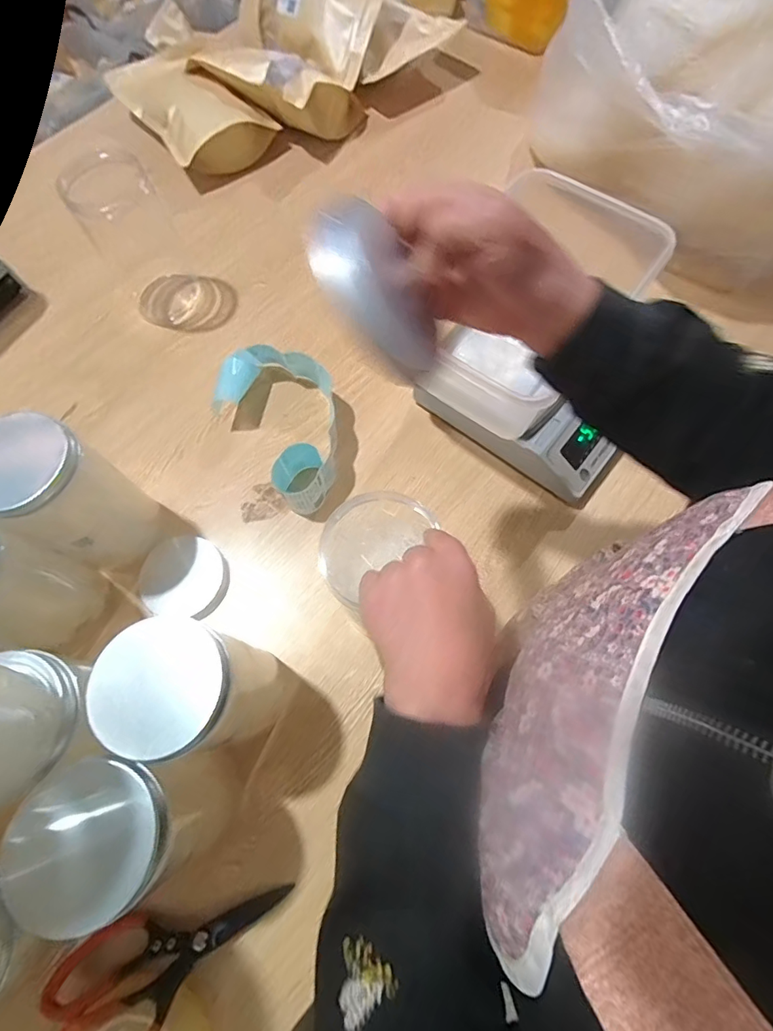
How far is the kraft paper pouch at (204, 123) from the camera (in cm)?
80.6
